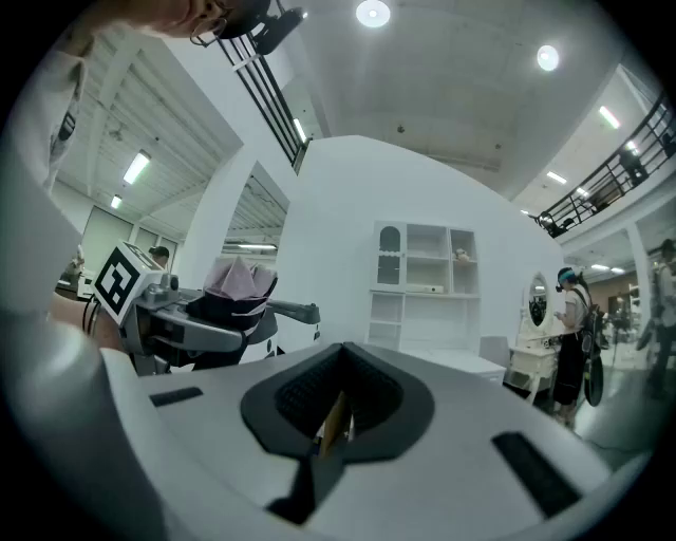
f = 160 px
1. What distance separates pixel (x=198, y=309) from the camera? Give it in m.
Roughly 0.154 m.
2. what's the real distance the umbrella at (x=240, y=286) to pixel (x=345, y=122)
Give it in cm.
I'd say 495.7 cm.
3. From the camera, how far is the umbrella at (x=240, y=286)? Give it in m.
Looks like 0.161 m.
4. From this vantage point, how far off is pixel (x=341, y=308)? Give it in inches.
About 61.2 in.
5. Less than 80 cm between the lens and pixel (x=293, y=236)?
no
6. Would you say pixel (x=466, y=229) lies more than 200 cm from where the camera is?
no
